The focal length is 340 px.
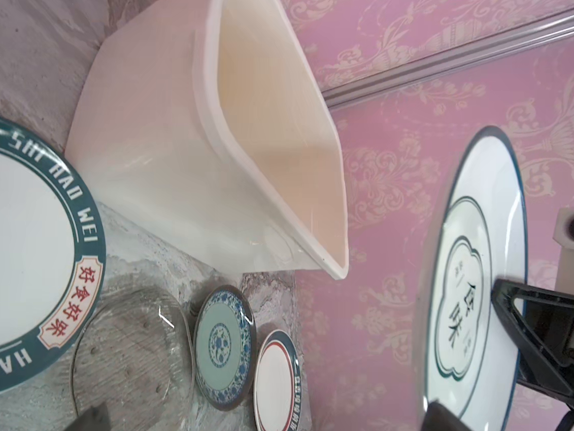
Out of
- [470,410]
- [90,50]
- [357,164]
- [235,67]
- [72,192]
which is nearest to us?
[470,410]

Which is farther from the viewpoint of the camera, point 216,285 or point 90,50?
point 216,285

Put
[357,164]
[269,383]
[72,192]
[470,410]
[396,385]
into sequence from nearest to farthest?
[470,410]
[72,192]
[269,383]
[396,385]
[357,164]

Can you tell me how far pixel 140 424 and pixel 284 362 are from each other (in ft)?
1.11

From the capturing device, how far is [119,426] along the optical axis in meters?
0.30

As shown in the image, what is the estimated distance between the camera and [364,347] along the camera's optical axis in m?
0.75

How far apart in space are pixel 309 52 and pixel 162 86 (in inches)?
18.96

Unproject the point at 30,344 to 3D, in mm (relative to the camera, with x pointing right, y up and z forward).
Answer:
(-190, -89, 238)

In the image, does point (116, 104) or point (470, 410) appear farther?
point (116, 104)

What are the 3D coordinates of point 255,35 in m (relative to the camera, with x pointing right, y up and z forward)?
(-0.038, 0.193, 0.398)

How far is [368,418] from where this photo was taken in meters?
0.73

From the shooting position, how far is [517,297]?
0.24 m

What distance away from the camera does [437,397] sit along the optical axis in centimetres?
17.1

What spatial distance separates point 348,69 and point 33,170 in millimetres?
642

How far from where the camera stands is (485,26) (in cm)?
67.3

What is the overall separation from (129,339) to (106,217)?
118mm

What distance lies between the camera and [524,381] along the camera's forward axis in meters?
0.26

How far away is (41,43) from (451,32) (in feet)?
2.21

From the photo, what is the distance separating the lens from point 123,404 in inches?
12.18

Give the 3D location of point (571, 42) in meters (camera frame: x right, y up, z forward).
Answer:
(0.523, 0.297, 0.676)

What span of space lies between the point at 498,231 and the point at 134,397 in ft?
1.11

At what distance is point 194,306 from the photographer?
17.05 inches

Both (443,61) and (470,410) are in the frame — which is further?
(443,61)
